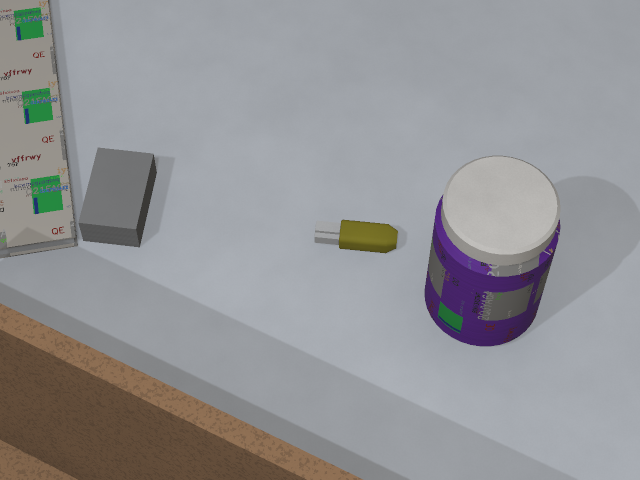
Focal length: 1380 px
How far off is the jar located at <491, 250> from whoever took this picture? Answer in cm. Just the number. 71.1
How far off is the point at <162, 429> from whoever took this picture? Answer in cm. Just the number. 61.7
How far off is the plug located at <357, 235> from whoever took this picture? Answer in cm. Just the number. 82.4
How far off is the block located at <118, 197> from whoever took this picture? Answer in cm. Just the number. 82.8
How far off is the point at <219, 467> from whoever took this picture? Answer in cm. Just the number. 62.1
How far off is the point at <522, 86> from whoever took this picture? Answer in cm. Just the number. 89.9
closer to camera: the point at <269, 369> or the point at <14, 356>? point at <14, 356>
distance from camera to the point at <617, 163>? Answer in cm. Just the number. 86.8
